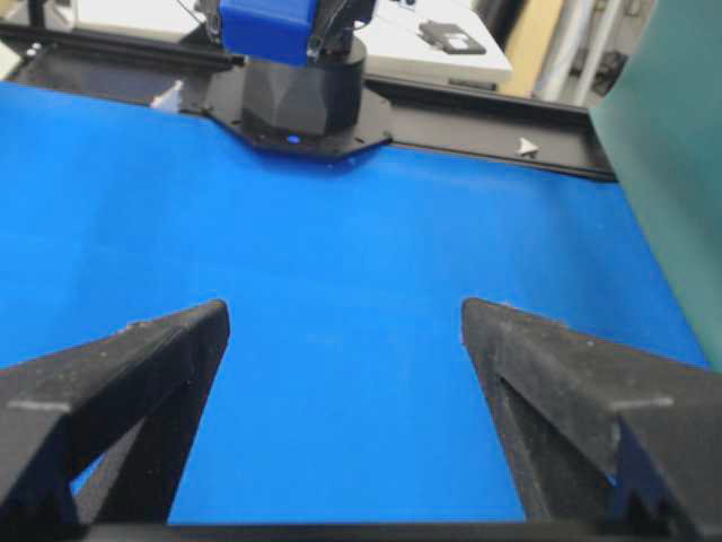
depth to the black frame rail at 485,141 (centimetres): 82.7
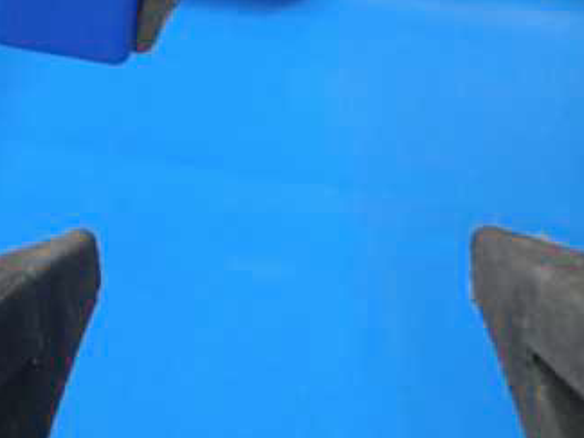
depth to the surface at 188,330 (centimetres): 51.0
